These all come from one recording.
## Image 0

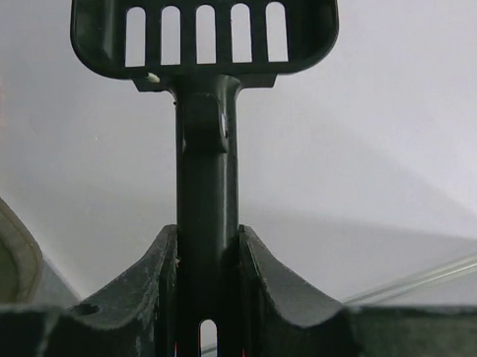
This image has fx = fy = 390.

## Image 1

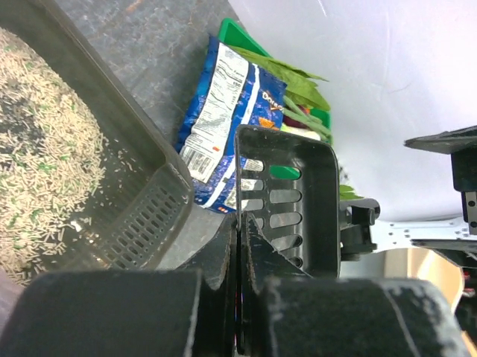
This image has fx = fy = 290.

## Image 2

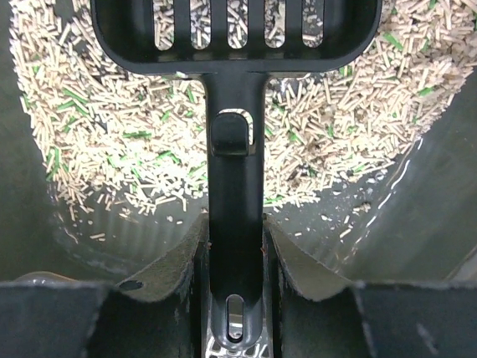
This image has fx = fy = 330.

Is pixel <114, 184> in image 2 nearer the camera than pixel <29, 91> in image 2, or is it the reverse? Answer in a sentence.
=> Looking at pixel <114, 184> in image 2 and pixel <29, 91> in image 2, what sits nearer the lens is pixel <29, 91> in image 2.
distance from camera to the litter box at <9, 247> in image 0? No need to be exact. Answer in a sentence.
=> The camera's distance to the litter box at <9, 247> in image 0 comes out to 49 centimeters.
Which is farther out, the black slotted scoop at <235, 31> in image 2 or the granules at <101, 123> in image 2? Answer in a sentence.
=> Of the black slotted scoop at <235, 31> in image 2 and the granules at <101, 123> in image 2, the more remote from the camera is the granules.
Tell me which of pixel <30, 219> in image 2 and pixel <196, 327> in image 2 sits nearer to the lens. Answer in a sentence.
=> Pixel <30, 219> in image 2 and pixel <196, 327> in image 2 differ in depth, and the closer of them is pixel <196, 327> in image 2.
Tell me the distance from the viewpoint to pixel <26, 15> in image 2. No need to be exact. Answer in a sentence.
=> The distance between the lens and pixel <26, 15> in image 2 is 16 centimeters.
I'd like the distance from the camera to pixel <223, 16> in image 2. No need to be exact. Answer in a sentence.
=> The z-distance from the camera to pixel <223, 16> in image 2 is 12 centimeters.
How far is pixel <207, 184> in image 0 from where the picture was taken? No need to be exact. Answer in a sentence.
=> The distance between the lens and pixel <207, 184> in image 0 is 13 centimeters.
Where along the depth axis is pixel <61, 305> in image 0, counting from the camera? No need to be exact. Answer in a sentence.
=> The z-distance from the camera to pixel <61, 305> in image 0 is 68 centimeters.
